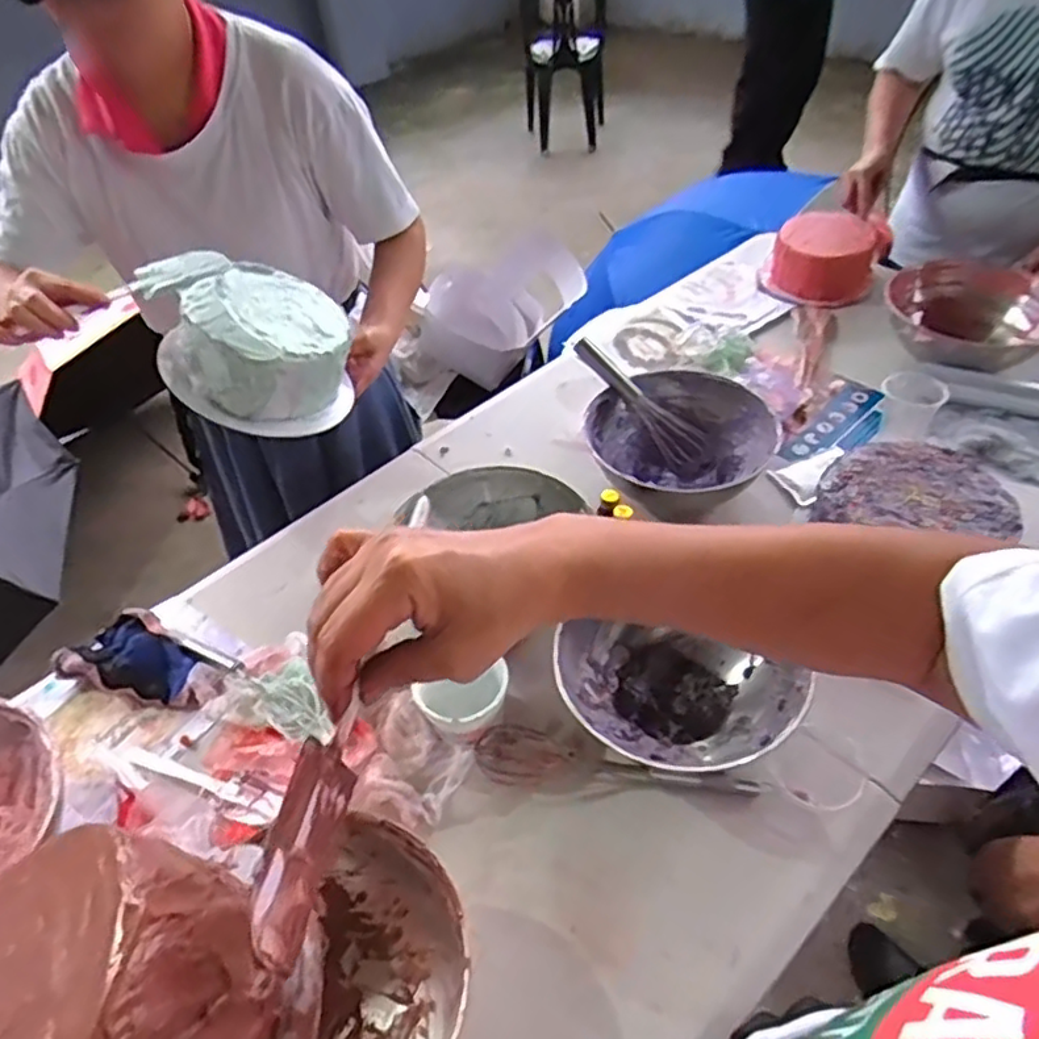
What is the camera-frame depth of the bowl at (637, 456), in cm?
99.7
